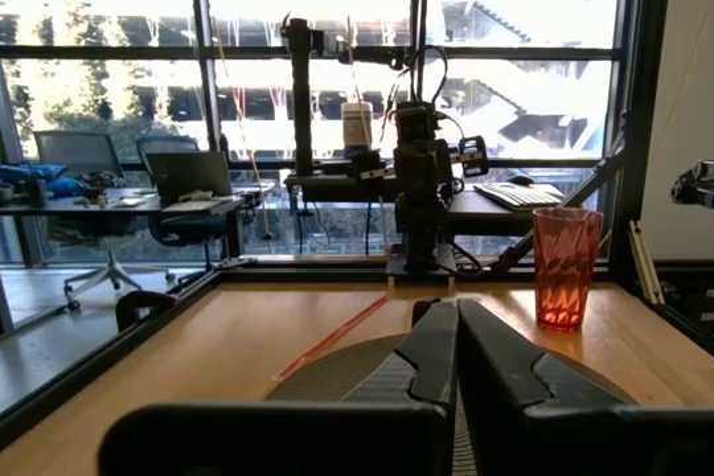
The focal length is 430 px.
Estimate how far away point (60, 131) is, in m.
3.047
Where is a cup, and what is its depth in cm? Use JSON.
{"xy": [566, 226], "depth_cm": 56.2}
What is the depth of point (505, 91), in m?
3.164
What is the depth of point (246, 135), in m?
3.176
